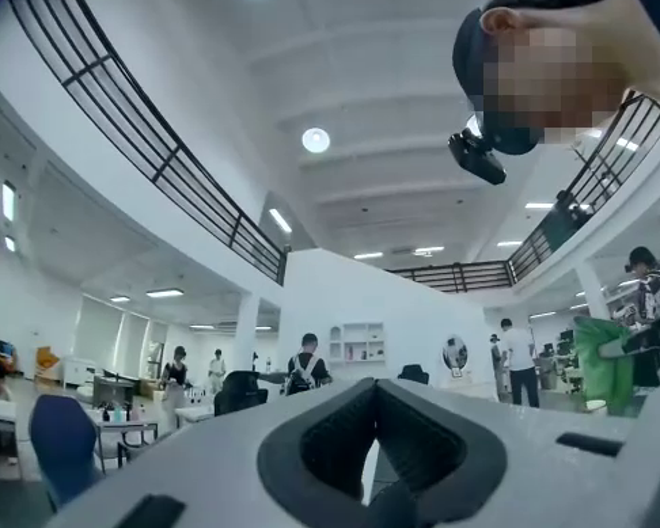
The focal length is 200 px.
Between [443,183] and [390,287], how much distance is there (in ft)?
12.631

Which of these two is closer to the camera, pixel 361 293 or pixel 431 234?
pixel 361 293

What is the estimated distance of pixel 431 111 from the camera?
3.596m

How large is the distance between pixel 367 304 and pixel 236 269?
2.187m

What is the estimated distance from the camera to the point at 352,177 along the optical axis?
17.737 ft

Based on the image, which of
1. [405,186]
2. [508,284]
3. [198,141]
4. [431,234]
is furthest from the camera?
[431,234]

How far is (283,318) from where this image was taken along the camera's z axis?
12.666ft

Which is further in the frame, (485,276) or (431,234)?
(431,234)

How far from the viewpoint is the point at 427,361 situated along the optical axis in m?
2.776

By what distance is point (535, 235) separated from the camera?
313.5 centimetres

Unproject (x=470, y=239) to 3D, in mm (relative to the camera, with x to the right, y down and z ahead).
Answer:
(5280, -1024, 6607)

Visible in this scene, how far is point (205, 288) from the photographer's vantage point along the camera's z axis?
3721mm

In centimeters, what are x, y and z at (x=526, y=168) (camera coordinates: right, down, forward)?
(437.4, -235.4, 318.3)

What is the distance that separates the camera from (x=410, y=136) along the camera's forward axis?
418.6cm

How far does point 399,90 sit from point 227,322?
7.301 meters

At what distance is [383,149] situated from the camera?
4.605 meters

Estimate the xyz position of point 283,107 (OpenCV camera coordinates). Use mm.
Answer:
(-1111, -3330, 3884)

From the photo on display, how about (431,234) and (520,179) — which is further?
(431,234)

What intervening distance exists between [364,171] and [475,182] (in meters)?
3.318

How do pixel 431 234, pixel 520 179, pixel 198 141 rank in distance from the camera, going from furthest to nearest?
pixel 431 234 > pixel 520 179 > pixel 198 141

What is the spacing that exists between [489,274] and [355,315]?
3.965 meters

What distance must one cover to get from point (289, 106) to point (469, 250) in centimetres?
760.5

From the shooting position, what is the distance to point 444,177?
4.953 m
